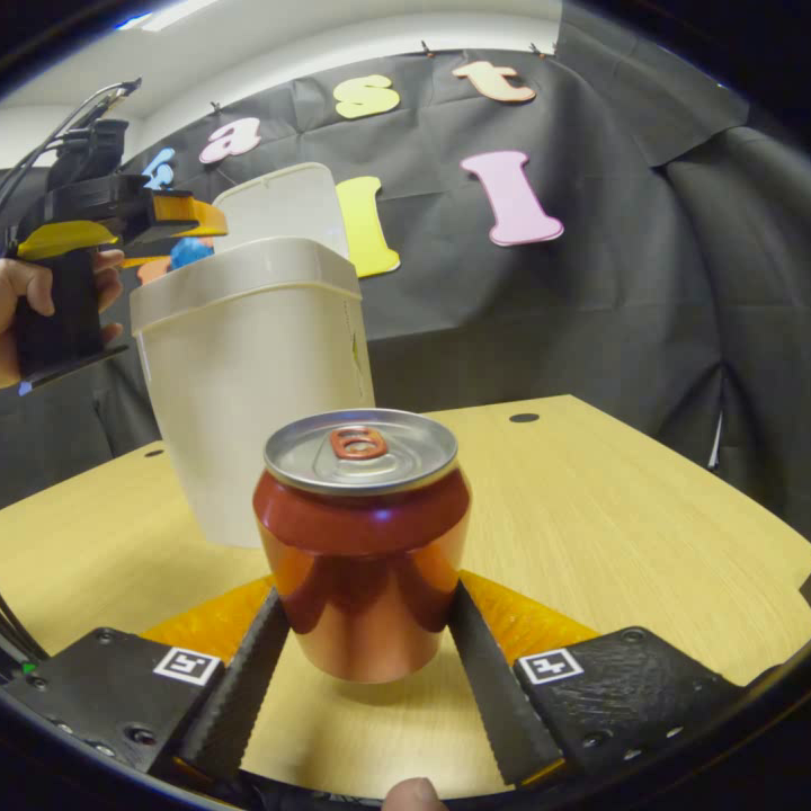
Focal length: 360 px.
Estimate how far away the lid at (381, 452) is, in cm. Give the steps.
Physical size ~ 5.2 cm
Endpoints: (265, 452), (455, 452)
Apparent size = 455 - 265 = 190 px
Distance from the camera = focal length * physical size / apparent size = 360 * 5.2 / 190 = 9.9 cm
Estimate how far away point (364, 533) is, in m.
0.081
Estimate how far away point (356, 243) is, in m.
0.754
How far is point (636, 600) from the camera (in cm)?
15.0
